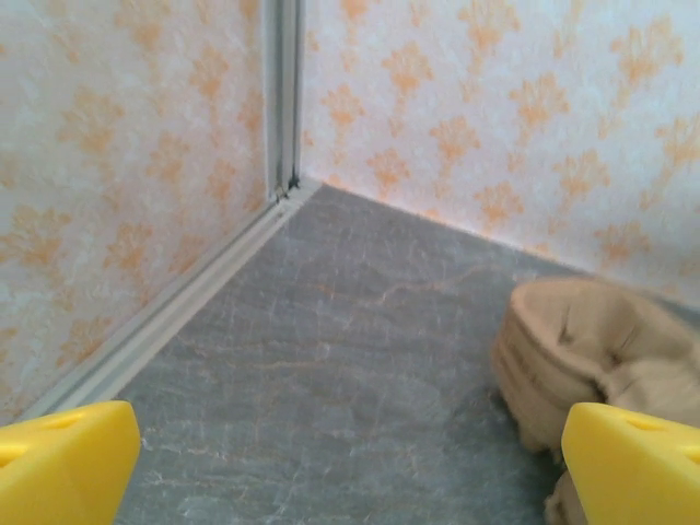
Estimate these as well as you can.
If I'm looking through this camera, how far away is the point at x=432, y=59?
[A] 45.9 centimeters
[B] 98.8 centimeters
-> [A] 45.9 centimeters
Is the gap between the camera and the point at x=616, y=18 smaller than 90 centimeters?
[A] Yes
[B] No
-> [A] Yes
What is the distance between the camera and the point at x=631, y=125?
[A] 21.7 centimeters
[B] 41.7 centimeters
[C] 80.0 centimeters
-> [B] 41.7 centimeters
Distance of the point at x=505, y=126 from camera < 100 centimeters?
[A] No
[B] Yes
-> [B] Yes
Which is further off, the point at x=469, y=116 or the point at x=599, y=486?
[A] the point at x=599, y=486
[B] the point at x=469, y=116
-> [B] the point at x=469, y=116
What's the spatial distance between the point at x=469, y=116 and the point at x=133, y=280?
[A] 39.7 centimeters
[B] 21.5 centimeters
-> [A] 39.7 centimeters
